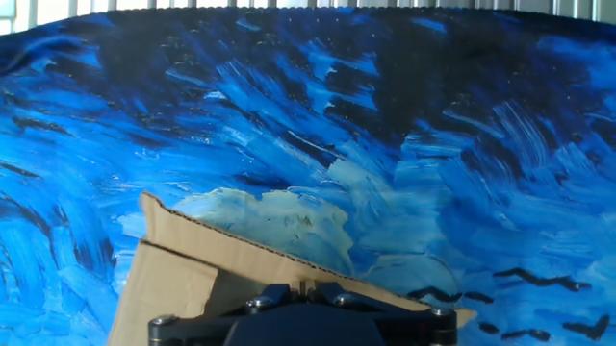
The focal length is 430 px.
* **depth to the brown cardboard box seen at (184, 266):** 10.5 in.
